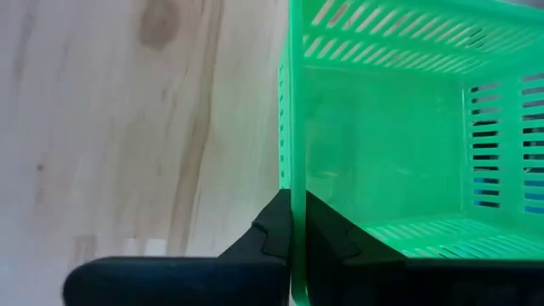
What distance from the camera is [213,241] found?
152 mm

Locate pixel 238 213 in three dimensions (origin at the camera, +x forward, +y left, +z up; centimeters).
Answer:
(15.7, 2.0, -3.3)

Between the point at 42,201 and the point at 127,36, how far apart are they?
83 mm

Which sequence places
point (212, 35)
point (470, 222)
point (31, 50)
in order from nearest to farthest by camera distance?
point (31, 50), point (212, 35), point (470, 222)

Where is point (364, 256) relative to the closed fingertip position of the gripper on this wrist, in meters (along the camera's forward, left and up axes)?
(-0.051, -0.009, -0.003)

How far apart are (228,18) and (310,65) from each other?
2.18 inches

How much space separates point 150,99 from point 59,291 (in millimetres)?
97

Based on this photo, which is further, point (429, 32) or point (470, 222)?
point (470, 222)

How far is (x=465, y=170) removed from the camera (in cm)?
21.4

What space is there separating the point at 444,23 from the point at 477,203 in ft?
0.46

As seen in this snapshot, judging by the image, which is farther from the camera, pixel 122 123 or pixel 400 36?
pixel 400 36

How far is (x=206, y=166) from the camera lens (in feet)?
0.49

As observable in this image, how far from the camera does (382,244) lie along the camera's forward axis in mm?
65

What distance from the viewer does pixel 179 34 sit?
139mm

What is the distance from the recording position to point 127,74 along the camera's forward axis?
0.13 metres

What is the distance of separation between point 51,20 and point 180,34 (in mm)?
53

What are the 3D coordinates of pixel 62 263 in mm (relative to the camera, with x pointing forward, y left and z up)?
(122, 95, -48)

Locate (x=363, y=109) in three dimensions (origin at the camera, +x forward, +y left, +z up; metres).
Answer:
(0.184, -0.060, 0.031)

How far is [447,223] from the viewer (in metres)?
0.20

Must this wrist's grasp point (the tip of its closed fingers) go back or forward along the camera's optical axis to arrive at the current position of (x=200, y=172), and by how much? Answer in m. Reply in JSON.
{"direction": "forward", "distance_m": 0.037}

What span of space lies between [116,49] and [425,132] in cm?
20.2

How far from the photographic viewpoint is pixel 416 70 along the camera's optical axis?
196mm

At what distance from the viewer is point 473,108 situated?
20.7cm

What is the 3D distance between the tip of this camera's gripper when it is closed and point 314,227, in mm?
34

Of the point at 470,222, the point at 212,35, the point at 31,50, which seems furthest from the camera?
the point at 470,222

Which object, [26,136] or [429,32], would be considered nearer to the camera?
[26,136]

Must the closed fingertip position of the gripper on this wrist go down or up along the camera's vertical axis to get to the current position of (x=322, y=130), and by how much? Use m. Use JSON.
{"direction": "up", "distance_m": 0.035}
